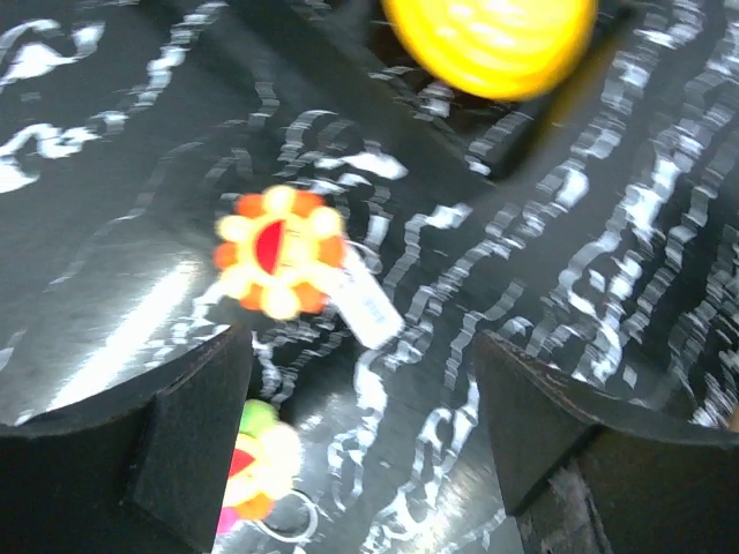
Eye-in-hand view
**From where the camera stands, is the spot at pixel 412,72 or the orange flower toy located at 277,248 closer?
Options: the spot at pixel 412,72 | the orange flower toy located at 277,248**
the orange flower toy located at 277,248

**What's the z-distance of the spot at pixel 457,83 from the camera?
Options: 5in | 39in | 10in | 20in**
10in

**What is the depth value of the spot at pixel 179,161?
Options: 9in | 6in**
9in

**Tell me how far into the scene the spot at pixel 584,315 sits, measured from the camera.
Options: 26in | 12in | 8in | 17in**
12in

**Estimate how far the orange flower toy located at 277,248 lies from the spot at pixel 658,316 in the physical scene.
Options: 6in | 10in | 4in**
10in

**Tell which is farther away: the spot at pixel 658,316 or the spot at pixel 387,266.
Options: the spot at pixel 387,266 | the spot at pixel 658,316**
the spot at pixel 658,316

